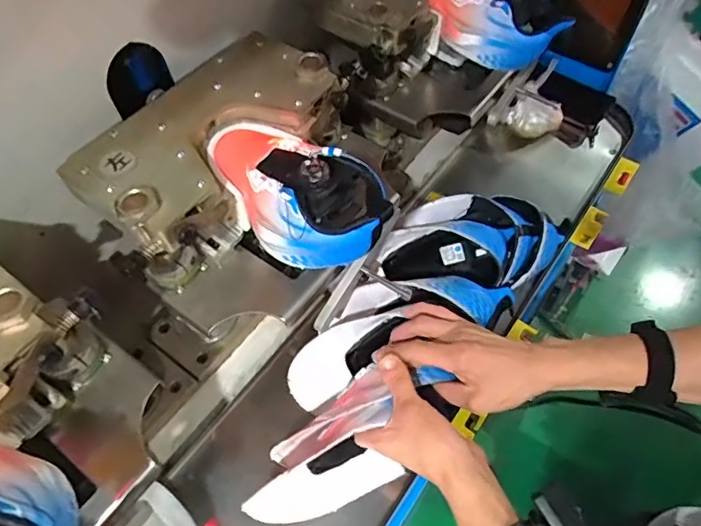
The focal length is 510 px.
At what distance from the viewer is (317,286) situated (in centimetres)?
54.4

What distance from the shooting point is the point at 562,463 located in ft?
4.50

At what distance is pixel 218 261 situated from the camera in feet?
1.88

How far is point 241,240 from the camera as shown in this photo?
582mm

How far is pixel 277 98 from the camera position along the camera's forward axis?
1.860 feet

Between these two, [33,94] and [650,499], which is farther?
[650,499]

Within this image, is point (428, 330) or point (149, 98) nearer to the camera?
point (428, 330)

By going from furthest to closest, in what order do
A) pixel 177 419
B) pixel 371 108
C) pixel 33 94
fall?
pixel 371 108 → pixel 177 419 → pixel 33 94

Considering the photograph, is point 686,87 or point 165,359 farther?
point 686,87

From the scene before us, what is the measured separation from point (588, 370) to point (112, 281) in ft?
1.86

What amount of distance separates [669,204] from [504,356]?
3.101 ft

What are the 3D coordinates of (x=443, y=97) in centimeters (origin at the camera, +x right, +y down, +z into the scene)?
(14.2, -25.1, 77.2)

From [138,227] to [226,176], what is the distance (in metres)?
0.10

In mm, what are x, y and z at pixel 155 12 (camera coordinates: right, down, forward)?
(-217, -280, 587)

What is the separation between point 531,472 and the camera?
136.6cm

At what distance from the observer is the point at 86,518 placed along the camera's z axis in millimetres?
435

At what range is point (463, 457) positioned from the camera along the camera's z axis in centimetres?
43.3

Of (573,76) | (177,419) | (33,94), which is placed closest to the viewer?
(33,94)

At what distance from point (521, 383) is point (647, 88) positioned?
2.888 ft

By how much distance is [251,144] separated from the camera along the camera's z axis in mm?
552

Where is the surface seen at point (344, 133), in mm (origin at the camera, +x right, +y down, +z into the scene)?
(-6, -168, 669)

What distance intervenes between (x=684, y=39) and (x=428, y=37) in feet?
2.16

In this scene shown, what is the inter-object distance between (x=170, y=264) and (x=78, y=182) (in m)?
0.12
